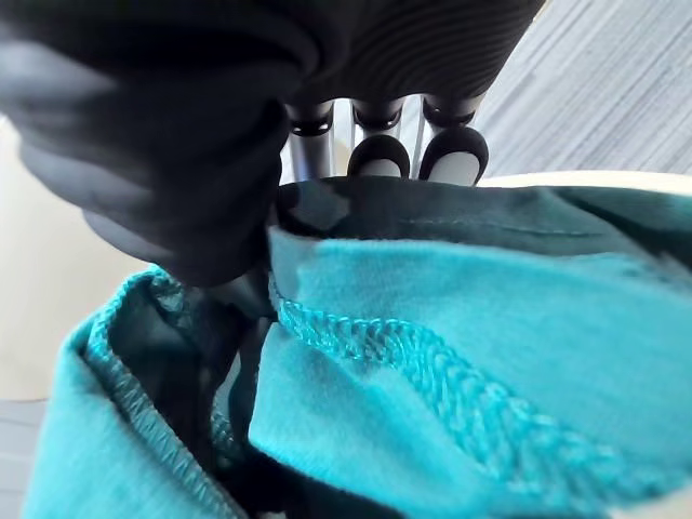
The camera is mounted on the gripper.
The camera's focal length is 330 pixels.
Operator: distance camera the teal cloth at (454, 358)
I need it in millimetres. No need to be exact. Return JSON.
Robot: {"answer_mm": 60}
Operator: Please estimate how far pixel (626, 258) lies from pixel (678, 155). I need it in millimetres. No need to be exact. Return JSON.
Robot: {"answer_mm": 716}
